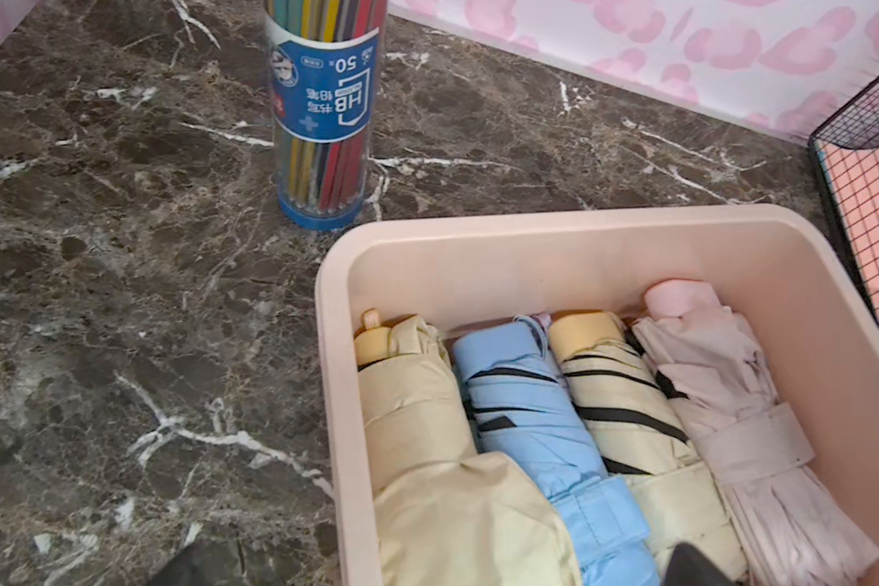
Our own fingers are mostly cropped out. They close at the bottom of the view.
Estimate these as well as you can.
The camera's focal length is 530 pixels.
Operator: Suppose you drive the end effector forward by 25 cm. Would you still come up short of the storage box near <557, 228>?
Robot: No
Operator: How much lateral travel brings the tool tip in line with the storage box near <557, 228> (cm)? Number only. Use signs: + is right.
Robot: 6.1
